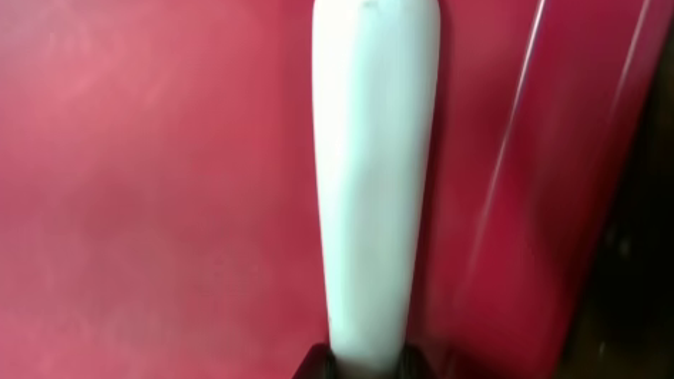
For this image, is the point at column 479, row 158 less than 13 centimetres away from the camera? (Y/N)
Y.
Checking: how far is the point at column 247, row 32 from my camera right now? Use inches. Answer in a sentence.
The point at column 247, row 32 sits 3.1 inches from the camera.
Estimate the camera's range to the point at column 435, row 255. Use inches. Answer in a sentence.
The depth of the point at column 435, row 255 is 3.4 inches.
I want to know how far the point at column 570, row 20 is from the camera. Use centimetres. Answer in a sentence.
Along the camera's viewing axis, the point at column 570, row 20 is 7.3 centimetres out.
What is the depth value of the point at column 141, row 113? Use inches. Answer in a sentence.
The depth of the point at column 141, row 113 is 3.3 inches.
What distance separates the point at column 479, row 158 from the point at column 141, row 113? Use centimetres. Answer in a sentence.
The straight-line distance between the point at column 479, row 158 and the point at column 141, row 113 is 6.0 centimetres.
